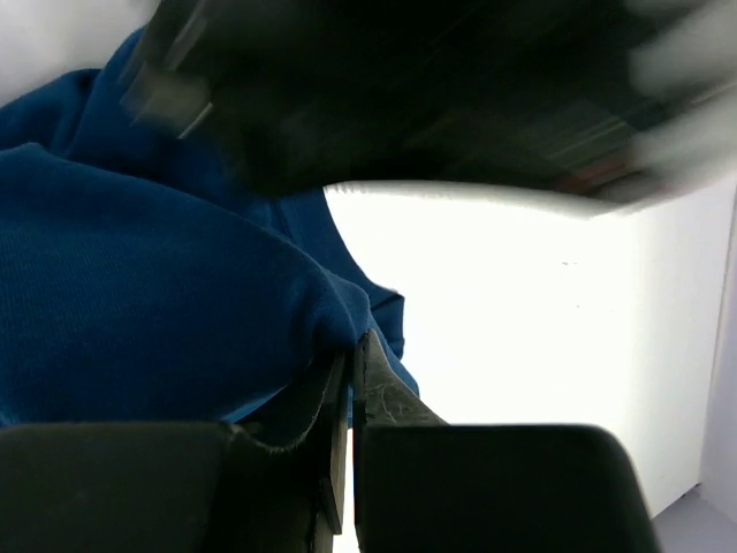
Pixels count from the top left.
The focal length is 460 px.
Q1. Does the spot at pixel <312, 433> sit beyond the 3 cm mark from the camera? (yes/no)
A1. Yes.

